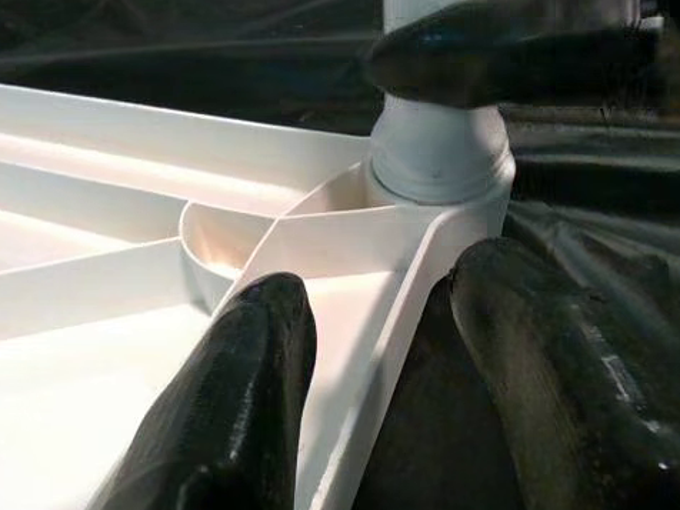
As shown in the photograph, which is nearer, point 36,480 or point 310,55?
point 36,480

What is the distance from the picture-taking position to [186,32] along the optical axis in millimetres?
350

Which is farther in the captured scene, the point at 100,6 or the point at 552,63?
the point at 100,6

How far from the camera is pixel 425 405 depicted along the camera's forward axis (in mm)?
173

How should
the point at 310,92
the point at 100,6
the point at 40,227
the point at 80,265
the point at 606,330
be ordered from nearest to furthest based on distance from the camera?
the point at 606,330, the point at 80,265, the point at 40,227, the point at 310,92, the point at 100,6

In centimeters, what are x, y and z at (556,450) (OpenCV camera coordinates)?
(2.4, 2.2, 6.7)

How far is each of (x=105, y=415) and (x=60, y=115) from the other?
0.152 m

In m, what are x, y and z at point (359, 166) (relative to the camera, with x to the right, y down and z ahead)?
(0.007, -0.032, 0.209)

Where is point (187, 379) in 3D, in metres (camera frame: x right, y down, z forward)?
(-0.017, 0.014, 0.068)

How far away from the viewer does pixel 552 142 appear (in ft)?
0.802

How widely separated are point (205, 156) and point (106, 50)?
15.1 cm

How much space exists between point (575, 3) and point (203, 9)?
297 millimetres

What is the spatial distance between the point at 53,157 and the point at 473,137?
0.194m

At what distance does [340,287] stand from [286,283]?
9.3 centimetres

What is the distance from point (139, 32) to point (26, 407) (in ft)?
0.843

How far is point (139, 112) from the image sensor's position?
9.57 inches

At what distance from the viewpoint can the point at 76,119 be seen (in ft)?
0.846

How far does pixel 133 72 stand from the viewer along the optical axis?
320 millimetres

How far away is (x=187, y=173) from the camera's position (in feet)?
0.803

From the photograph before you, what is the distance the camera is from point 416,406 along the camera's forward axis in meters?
0.173

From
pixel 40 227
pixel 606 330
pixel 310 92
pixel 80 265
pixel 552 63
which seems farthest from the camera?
pixel 310 92

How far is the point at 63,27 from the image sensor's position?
36.8 centimetres

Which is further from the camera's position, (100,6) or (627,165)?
(100,6)
